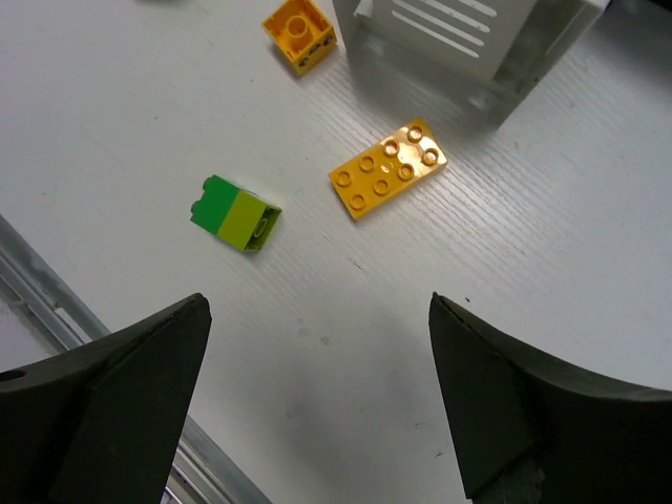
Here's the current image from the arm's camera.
**Question:** Should someone who says the green-lime brick seen at <236, 213> appears left of the gripper in the wrist camera view be corrected?
**Answer:** No.

**Question:** Suppose the green-lime brick seen at <236, 213> leans over sideways onto the orange flat brick seen at <386, 168>. Which side of the green-lime brick seen at <236, 213> should be propped, right or left, camera's view?
**Answer:** Right.

